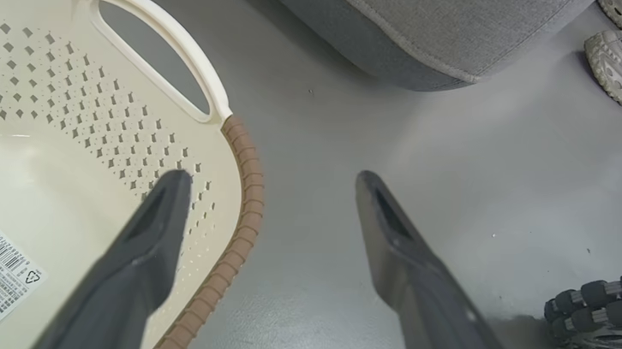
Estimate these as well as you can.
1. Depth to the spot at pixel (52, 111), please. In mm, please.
282 mm.
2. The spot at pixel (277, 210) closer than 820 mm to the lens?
Yep.
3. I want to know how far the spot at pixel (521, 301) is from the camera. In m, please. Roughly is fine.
0.47 m.
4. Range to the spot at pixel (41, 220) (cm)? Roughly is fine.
28 cm.
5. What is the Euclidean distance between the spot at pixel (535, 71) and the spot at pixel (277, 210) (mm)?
561 mm.
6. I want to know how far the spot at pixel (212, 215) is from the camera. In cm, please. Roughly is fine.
24 cm.
